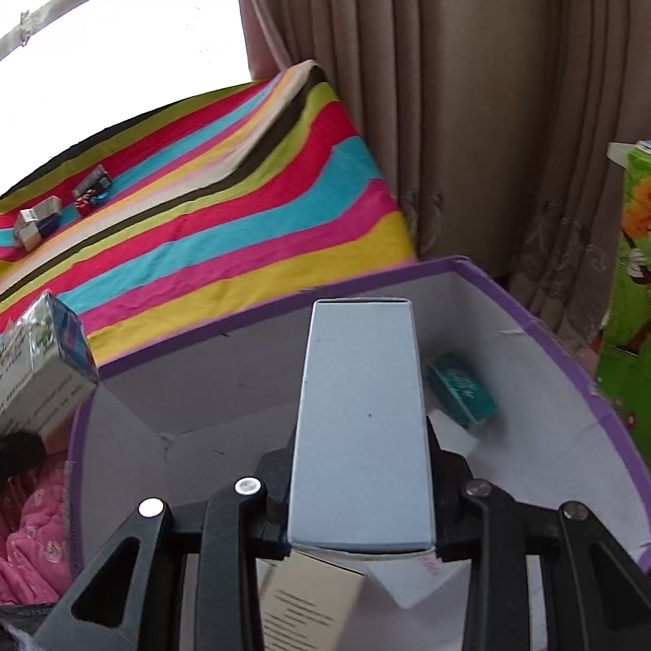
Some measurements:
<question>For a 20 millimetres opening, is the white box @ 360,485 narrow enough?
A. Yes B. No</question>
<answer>B.</answer>
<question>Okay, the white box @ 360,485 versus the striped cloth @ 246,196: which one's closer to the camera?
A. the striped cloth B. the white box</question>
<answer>B.</answer>
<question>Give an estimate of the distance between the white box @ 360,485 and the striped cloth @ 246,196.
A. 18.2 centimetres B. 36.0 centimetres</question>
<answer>B.</answer>
